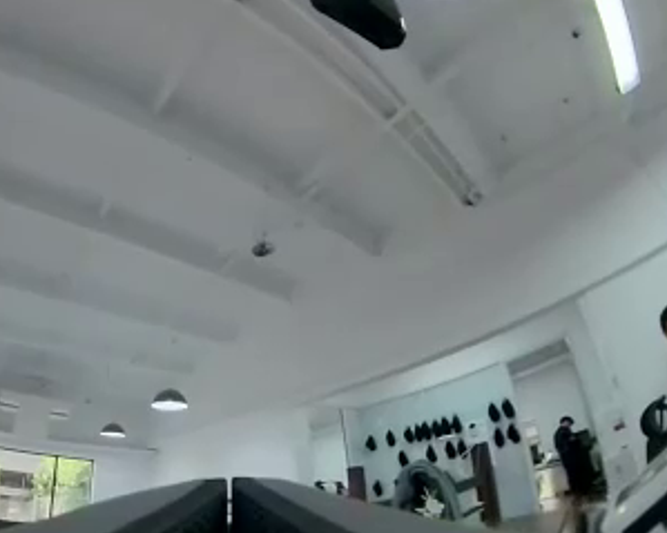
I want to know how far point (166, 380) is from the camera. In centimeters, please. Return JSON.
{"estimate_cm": 543.5}
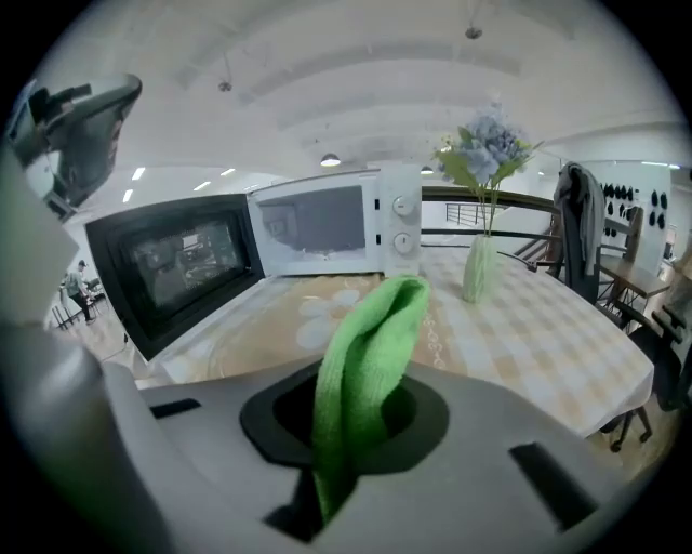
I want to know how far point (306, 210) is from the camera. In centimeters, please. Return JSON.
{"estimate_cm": 57.9}
